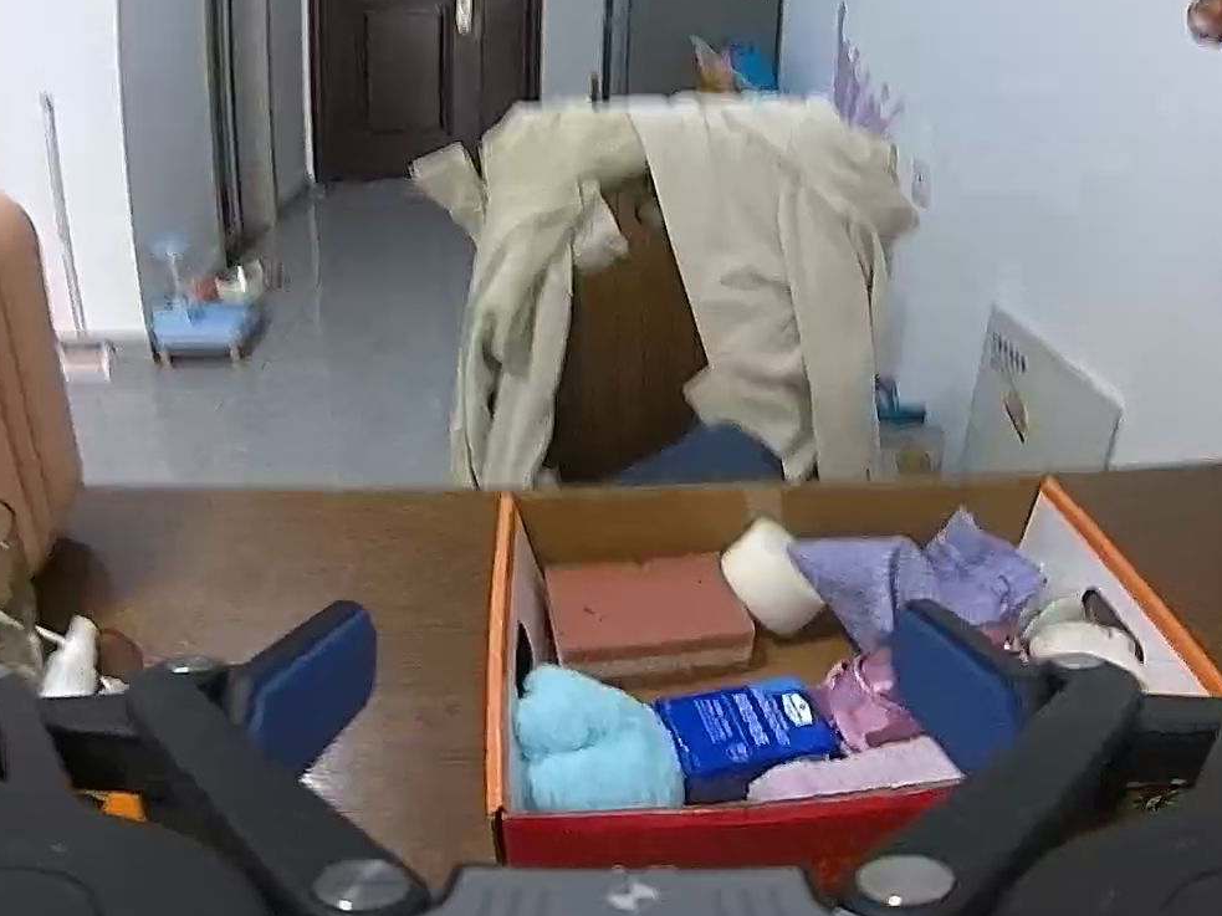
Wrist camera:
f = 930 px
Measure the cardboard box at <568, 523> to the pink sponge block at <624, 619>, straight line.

7.4 cm

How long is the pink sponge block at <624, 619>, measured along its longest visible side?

9.9 cm

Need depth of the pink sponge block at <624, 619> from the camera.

45.6 cm

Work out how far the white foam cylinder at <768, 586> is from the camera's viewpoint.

47.5 cm

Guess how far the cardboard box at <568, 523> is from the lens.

50.9 cm

